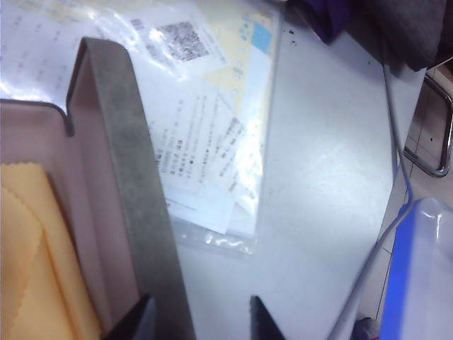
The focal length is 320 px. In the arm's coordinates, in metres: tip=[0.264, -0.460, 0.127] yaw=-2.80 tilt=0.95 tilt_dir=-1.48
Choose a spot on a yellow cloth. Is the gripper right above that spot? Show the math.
Yellow cloth: at (46, 304)
Going straight down, the gripper lands at: (190, 300)
Gap right in the picture ~ -0.050 m
Gap up in the picture ~ -0.002 m
Picture right, in the arm's axes = (cos(yaw), sin(yaw)) = (cos(-2.80), sin(-2.80)) = (-0.942, -0.335)
Picture up, in the arm's axes = (-sin(yaw), cos(yaw)) = (0.335, -0.942)
Move = gap right * picture right + gap up * picture up = -0.050 * (-0.942, -0.335) + (-0.002) * (0.335, -0.942) = (0.046, 0.019) m
Goal = tip + move = (0.264, -0.460) + (0.046, 0.019) = (0.310, -0.441) m
Length of the move = sqrt(0.046**2 + 0.019**2) = 0.050 m
Lined up (within 0.02 m)? 0.050 >= 0.02, so no
